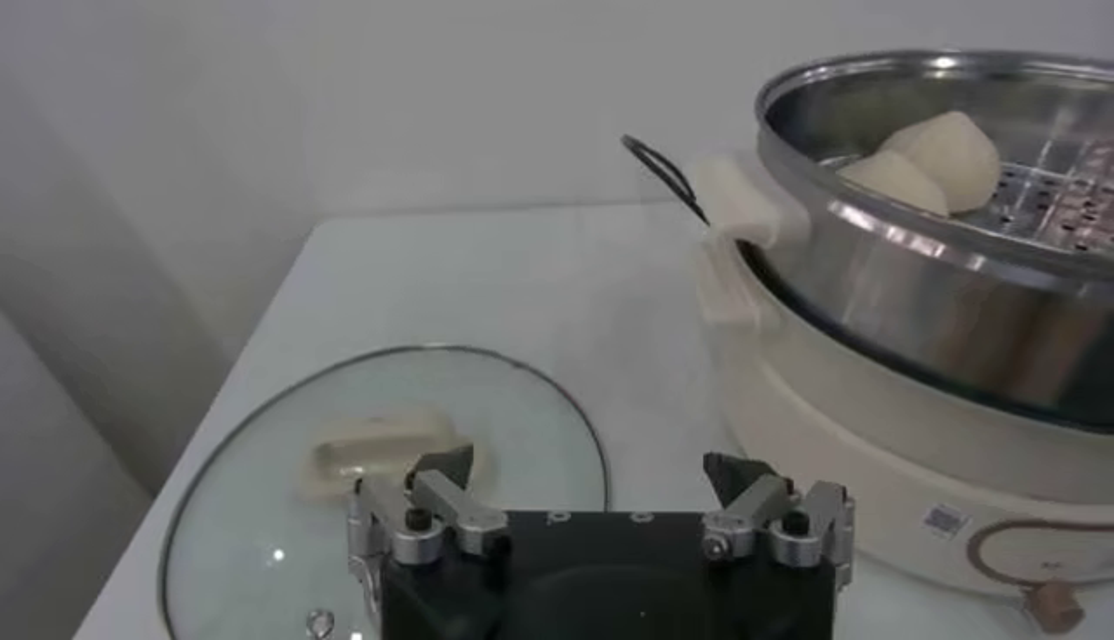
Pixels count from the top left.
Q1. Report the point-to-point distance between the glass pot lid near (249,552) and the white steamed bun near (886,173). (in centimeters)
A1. 42.4 cm

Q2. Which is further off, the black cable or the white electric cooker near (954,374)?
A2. the black cable

